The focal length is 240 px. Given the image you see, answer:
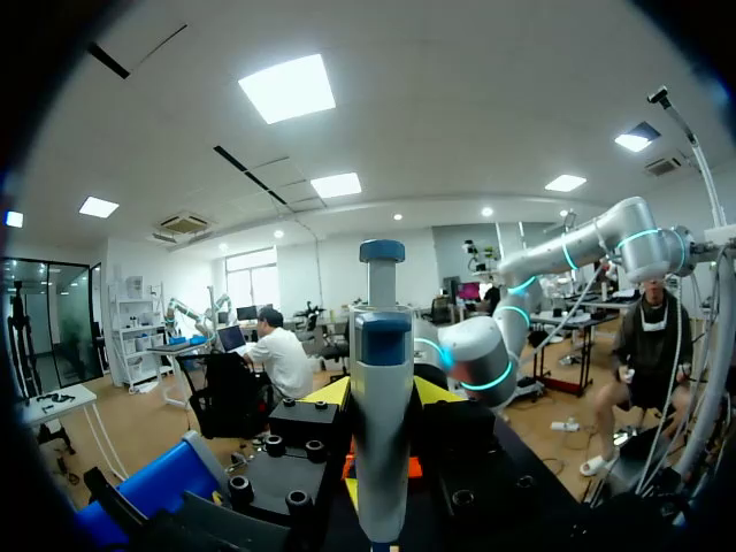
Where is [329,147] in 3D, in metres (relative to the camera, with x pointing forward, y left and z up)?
(2.151, 0.509, 1.422)

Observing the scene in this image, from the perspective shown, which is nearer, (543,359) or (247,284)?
(543,359)

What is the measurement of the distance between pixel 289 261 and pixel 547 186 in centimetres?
560.3

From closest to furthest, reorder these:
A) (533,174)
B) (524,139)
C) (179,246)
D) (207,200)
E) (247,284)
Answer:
(524,139) < (207,200) < (533,174) < (179,246) < (247,284)

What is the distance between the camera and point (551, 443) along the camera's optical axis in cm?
112.7

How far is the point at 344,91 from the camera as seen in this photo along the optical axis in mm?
1379

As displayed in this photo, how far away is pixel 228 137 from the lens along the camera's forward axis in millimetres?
1536

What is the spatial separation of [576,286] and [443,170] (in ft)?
12.184

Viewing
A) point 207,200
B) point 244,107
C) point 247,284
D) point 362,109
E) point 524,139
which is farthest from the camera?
point 247,284

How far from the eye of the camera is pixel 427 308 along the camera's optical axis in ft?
17.169

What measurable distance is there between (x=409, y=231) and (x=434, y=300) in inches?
66.30

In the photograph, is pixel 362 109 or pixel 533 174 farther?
pixel 533 174

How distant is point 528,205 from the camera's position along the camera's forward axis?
4.087 meters

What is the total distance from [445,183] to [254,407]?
3574 millimetres

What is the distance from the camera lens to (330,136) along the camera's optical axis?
6.409 ft

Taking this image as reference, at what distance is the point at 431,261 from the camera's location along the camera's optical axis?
5.451 metres

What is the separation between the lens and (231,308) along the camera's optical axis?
115.77 inches

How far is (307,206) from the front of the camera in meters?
3.645

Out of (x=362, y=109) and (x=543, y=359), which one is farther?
(x=543, y=359)

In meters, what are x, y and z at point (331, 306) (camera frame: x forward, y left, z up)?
(5.330, 1.058, -0.414)

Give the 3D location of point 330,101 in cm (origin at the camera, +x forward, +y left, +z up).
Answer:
(140.0, 36.4, 138.3)

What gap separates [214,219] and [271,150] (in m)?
2.078

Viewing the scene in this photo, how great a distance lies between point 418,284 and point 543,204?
3316 mm
